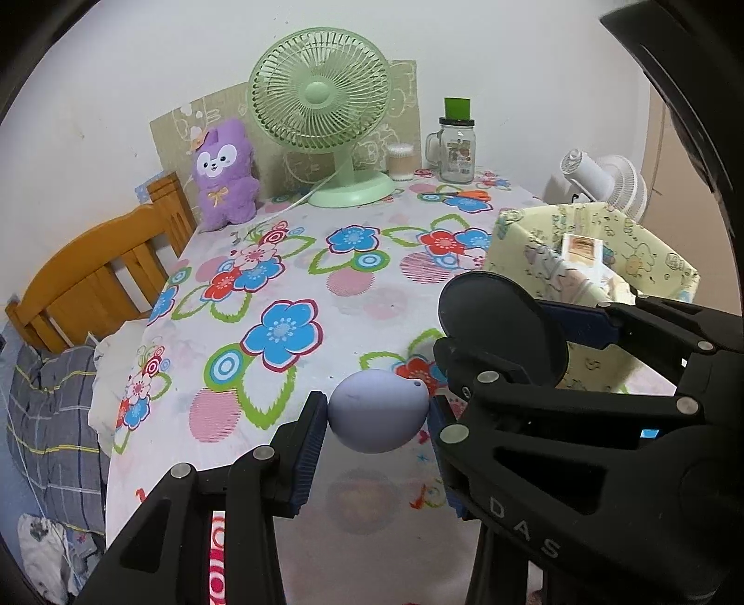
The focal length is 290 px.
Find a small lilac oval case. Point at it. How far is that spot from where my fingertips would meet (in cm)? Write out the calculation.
Where the fingertips would meet: pixel (374, 399), depth: about 13.1 cm
Small lilac oval case: pixel (378, 410), depth: about 11.2 cm
Ahead = object depth - fingertip depth = 11.2 - 13.1 = -1.9 cm
Right of the fingertips: about 0.1 cm
Down from the fingertips: about 0.0 cm
Straight-line distance = sqrt(ahead^2 + right^2 + down^2) = sqrt((-1.9)^2 + 0.1^2 + 0.0^2) = 1.9 cm
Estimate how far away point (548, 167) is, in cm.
66.9
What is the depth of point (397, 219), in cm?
41.6
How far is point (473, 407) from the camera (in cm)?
7.7
